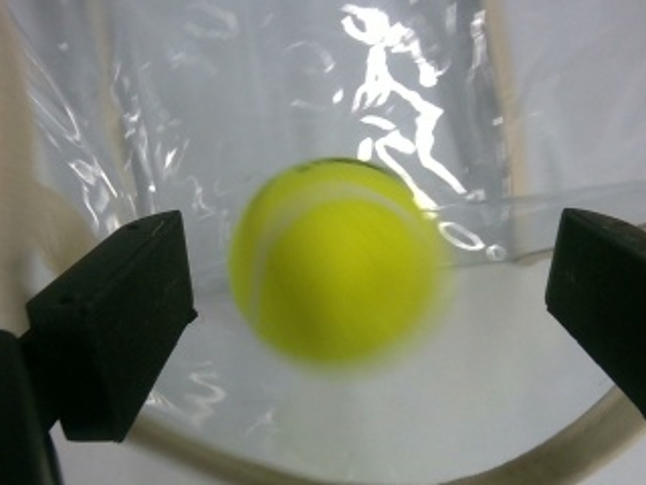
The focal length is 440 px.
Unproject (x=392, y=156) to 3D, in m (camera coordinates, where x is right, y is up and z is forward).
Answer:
(0.044, 0.054, 0.276)

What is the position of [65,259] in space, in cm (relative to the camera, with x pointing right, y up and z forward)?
(-15.6, -1.0, 27.0)

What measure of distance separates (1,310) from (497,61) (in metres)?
0.344

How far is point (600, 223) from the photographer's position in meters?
0.086

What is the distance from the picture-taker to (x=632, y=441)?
0.283 metres

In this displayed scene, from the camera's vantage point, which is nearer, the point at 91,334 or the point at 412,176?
the point at 91,334

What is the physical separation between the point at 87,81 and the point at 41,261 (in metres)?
0.113

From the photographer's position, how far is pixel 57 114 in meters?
0.271

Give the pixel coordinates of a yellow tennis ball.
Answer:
(336, 261)

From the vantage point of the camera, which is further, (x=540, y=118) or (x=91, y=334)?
(x=540, y=118)

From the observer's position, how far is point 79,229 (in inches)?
10.69

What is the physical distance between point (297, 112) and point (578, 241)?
0.703 feet

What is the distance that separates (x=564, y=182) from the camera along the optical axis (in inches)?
10.84

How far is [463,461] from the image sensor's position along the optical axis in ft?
0.927

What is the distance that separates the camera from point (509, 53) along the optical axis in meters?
0.272

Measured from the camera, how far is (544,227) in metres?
0.275

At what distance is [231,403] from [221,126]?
174 millimetres
